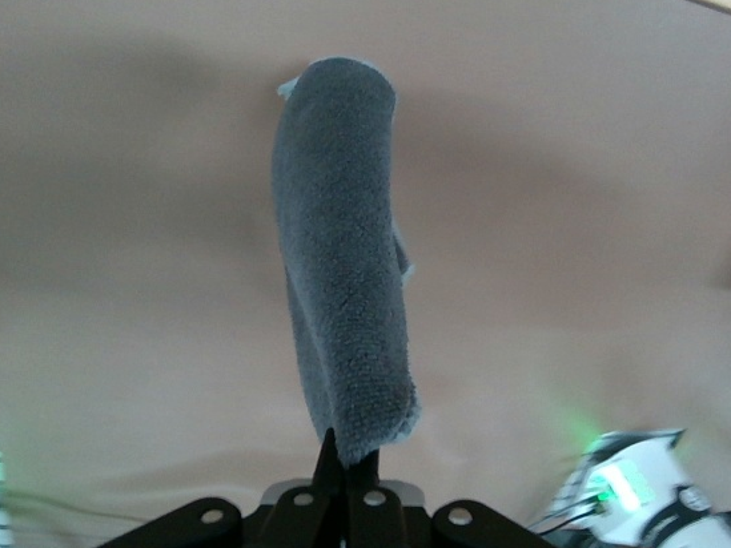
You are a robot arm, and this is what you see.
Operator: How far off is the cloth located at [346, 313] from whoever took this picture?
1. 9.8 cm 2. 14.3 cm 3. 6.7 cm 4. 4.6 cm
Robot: 2
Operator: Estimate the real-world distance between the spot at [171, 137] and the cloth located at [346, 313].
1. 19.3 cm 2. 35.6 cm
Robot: 2
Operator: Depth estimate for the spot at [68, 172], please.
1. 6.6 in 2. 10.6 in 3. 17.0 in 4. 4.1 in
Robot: 3
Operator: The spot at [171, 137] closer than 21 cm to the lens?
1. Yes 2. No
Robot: 2
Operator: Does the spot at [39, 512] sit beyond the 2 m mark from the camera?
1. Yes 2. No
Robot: 2
